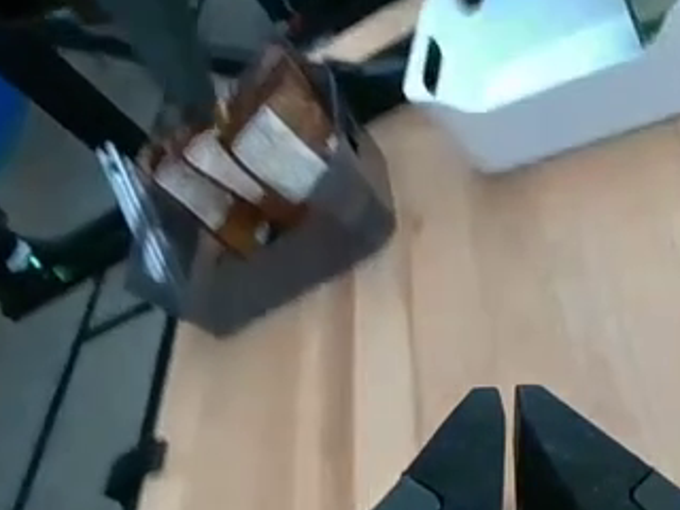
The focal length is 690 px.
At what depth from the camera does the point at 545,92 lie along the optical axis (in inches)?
15.36

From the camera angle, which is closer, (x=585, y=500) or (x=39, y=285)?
(x=585, y=500)

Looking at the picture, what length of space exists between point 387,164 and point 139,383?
1.855 m

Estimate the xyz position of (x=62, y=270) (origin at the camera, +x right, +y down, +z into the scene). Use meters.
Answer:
(-0.297, 0.019, 0.795)

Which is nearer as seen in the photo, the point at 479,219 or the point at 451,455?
the point at 451,455

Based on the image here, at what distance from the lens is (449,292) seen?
1.416 ft

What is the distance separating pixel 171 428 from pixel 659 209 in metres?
0.377

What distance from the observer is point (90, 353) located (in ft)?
8.372

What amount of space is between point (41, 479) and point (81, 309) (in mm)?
758

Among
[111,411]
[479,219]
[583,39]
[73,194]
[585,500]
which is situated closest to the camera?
[585,500]

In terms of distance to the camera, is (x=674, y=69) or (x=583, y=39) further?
(x=583, y=39)

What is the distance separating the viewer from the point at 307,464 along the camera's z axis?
1.372ft

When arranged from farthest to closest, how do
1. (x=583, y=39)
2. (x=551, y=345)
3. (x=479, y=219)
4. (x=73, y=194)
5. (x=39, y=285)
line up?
1. (x=73, y=194)
2. (x=39, y=285)
3. (x=583, y=39)
4. (x=479, y=219)
5. (x=551, y=345)

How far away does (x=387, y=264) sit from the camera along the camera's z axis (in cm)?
48.5

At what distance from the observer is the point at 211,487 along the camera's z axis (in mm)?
459

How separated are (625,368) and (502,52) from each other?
0.285m

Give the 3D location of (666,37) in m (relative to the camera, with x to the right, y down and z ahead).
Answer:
(0.176, -0.118, 0.354)

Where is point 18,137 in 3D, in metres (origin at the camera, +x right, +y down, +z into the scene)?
(-1.846, -0.678, 4.322)

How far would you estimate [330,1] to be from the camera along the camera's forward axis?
269.6 cm

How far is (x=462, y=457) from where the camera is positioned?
0.076 metres

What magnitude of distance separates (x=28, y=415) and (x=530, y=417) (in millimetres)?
2762

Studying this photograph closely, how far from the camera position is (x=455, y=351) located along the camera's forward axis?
39.9 cm

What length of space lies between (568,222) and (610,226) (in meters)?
0.029
